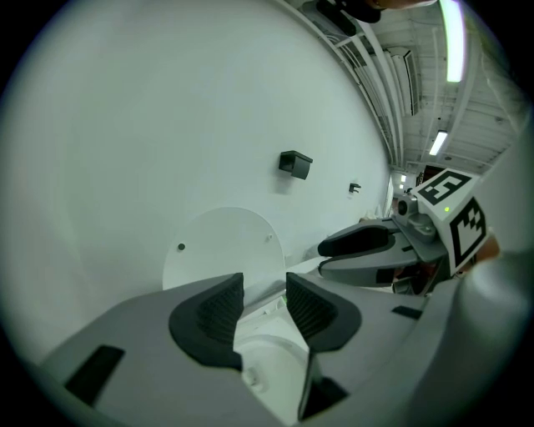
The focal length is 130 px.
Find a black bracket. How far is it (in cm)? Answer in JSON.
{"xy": [295, 163], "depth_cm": 62.7}
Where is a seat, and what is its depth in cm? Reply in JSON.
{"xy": [219, 250], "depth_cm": 31.2}
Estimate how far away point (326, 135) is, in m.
0.87
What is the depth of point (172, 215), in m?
0.46
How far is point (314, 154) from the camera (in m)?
0.84
